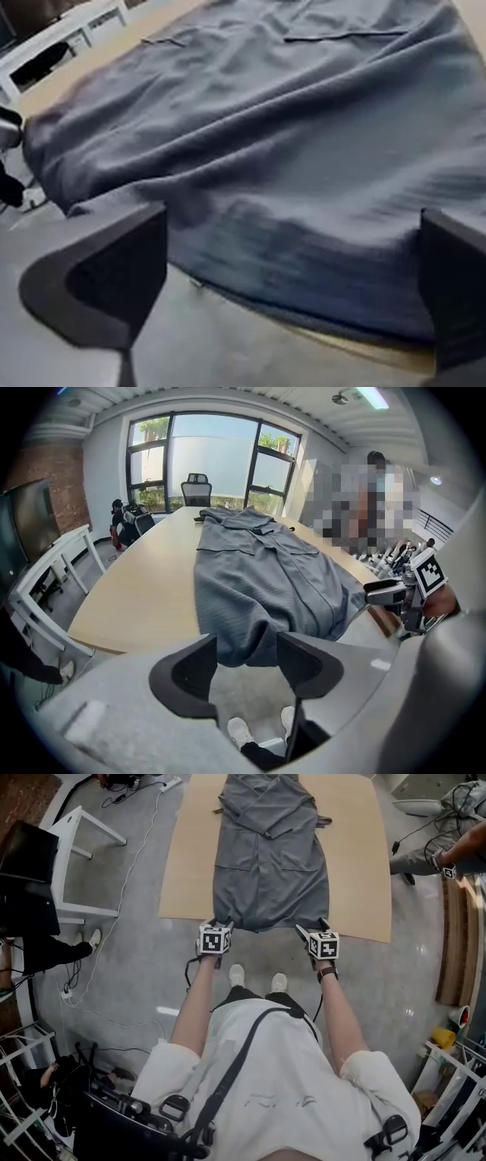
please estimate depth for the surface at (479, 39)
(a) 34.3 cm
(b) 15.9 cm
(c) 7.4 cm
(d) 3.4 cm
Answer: (b)
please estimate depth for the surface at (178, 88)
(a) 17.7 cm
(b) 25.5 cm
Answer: (b)
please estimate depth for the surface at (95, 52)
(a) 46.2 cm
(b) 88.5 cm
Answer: (a)
